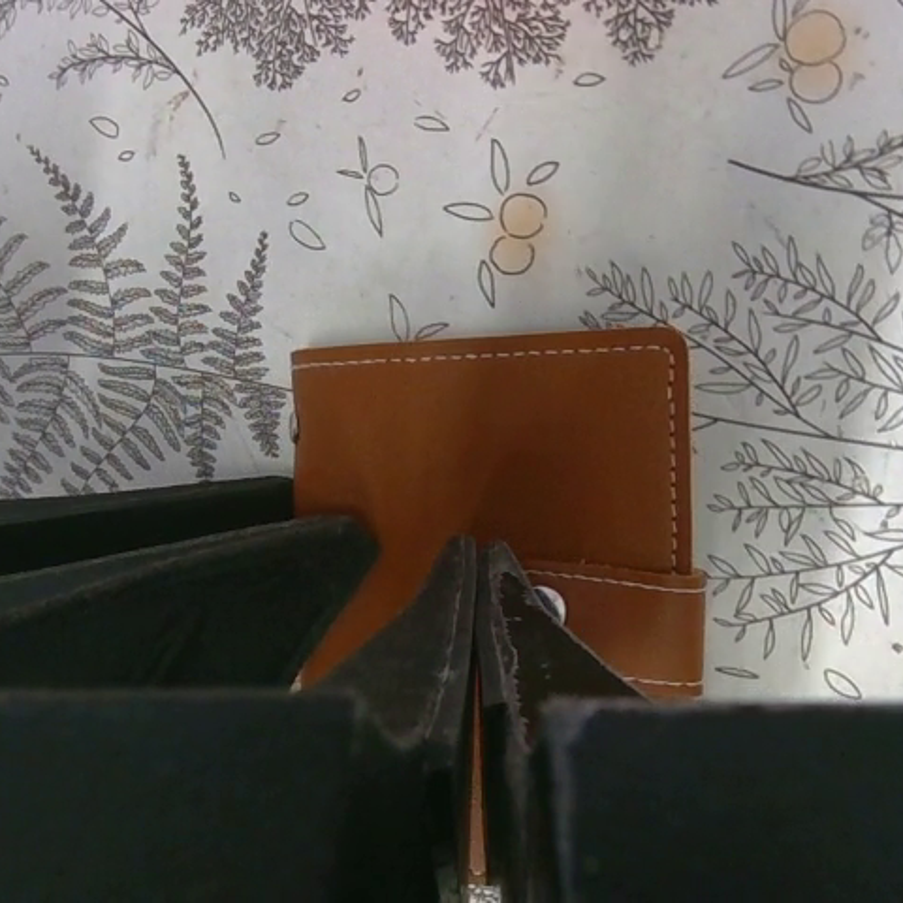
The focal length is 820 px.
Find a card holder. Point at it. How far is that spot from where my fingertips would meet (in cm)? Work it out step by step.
Where the fingertips would meet: pixel (479, 561), depth ~ 14.9 cm
Card holder: pixel (512, 437), depth ~ 15.2 cm
Forward = object depth - fingertip depth = 15.2 - 14.9 = 0.3 cm
Right of the fingertips ~ 0.6 cm
Down from the fingertips ~ -2.3 cm
Straight-line distance = sqrt(forward**2 + right**2 + down**2) = sqrt(0.3**2 + 0.6**2 + (-2.3)**2) = 2.4 cm
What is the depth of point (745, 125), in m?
0.149
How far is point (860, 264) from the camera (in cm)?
14.5
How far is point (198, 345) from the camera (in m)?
0.185
